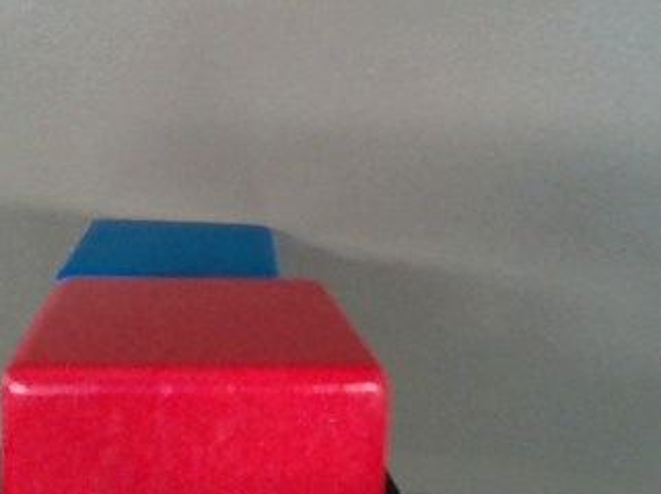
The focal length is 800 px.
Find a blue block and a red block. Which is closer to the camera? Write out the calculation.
Blue block: at (176, 250), depth ≈ 19.1 cm
Red block: at (194, 425), depth ≈ 10.3 cm
Compare the depths: 10.3 < 19.1
Closer: red block
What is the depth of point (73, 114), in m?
0.212
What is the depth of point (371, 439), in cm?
10.6
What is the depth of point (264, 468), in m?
0.105
